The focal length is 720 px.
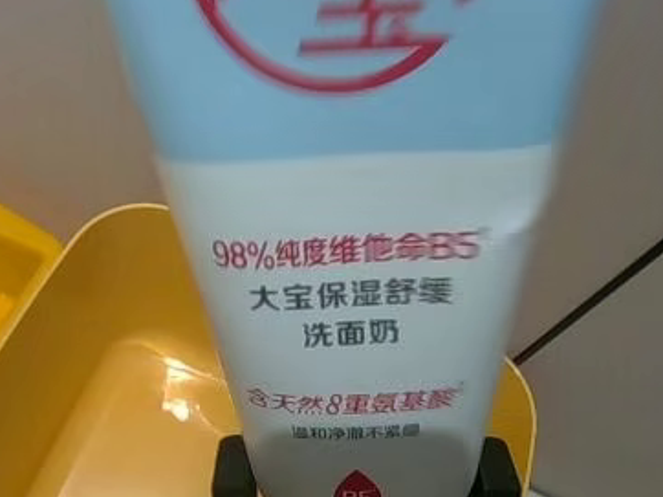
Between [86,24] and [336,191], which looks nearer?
[336,191]

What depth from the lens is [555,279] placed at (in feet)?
0.844

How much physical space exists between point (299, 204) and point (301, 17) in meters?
0.023

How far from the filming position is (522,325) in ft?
0.942

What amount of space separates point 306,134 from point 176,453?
0.318m

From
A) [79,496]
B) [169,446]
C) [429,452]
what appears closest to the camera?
[429,452]

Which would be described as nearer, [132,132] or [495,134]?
[495,134]

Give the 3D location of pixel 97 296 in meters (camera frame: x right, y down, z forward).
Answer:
(-0.106, 0.022, 0.326)

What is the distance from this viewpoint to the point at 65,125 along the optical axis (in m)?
0.297

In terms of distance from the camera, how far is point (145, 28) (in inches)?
2.99

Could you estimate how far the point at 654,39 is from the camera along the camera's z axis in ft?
0.576

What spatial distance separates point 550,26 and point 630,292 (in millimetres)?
195

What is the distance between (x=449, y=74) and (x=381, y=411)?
61 mm

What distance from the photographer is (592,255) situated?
0.789ft

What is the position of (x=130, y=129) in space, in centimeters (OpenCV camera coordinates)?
(-7.8, -4.6, 28.3)

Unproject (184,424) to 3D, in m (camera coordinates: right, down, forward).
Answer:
(-0.078, 0.093, 0.372)

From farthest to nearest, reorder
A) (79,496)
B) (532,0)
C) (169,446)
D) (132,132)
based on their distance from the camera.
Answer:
(169,446) > (79,496) > (132,132) > (532,0)

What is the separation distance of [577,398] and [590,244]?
10.1 centimetres

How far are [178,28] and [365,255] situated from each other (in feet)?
0.115

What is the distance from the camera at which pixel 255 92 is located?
0.253ft

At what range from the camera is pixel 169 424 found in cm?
37.0

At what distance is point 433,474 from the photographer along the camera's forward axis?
0.132 m

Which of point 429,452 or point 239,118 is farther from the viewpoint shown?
point 429,452
